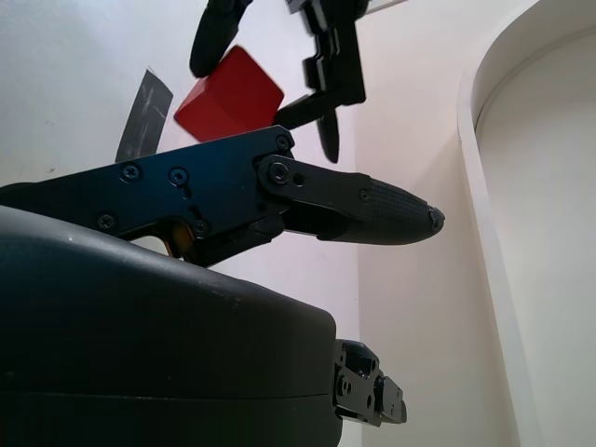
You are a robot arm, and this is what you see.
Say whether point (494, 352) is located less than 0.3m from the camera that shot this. no
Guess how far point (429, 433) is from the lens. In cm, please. 62.5cm
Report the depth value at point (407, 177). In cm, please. 85.9cm
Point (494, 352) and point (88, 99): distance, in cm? 69.8cm
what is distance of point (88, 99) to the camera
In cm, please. 22.3cm
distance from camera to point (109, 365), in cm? 5.3cm
